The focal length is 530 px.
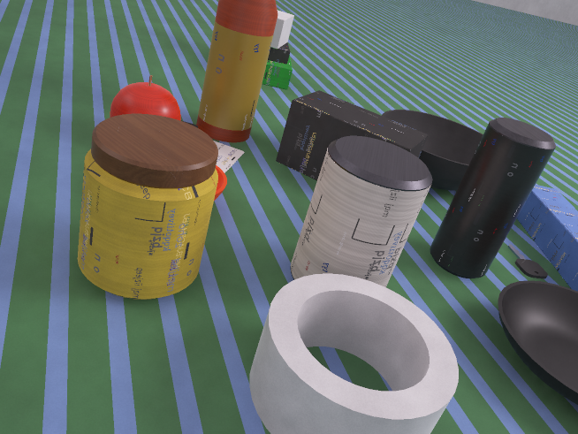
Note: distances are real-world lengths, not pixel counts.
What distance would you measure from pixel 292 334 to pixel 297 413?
39 millimetres

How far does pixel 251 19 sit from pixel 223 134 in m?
0.13

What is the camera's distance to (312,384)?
0.26 metres

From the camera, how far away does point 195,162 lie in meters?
0.31

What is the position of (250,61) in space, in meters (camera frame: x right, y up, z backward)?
(-0.040, 0.162, -0.548)

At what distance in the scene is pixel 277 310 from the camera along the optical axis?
296mm

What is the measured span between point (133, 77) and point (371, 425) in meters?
0.58

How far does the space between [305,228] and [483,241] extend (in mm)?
164

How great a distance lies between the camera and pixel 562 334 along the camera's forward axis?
43.0cm

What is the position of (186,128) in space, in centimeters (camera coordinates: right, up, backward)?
(-6.7, 5.8, -34.7)

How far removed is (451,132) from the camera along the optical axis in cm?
70.0

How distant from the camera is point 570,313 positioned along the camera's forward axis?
441 millimetres

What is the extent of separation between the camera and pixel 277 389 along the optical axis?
0.27 m

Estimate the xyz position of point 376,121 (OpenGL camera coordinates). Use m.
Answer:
(0.091, 0.099, -0.553)

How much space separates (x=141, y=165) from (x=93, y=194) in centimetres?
4.1

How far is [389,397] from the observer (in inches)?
10.36

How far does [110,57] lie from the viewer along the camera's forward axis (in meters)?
0.73
